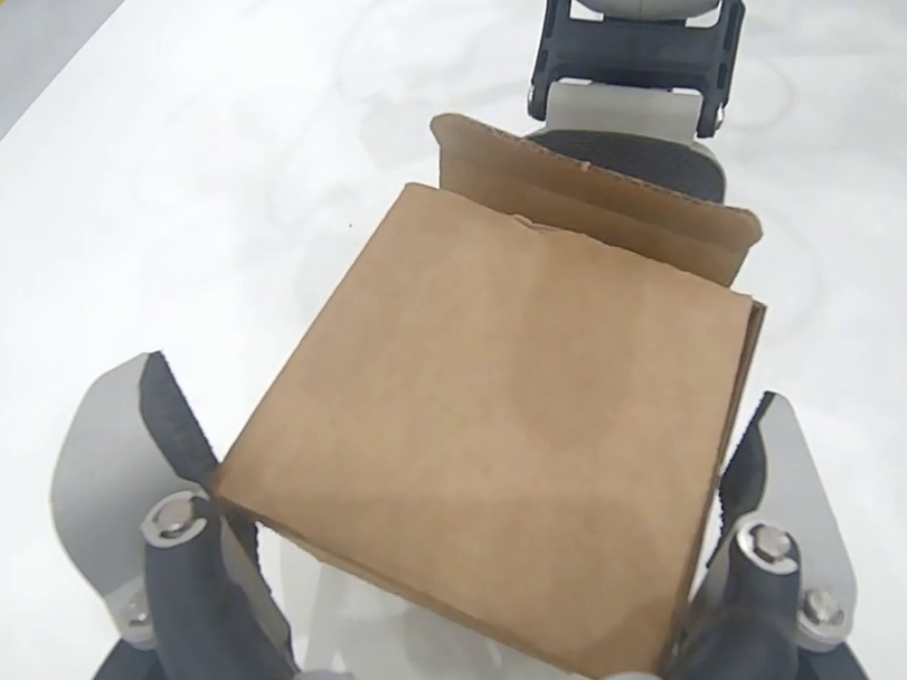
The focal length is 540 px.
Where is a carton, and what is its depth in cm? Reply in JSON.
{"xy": [503, 428], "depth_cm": 9.4}
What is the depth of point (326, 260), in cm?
21.3
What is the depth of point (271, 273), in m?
0.21
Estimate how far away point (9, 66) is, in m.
1.34
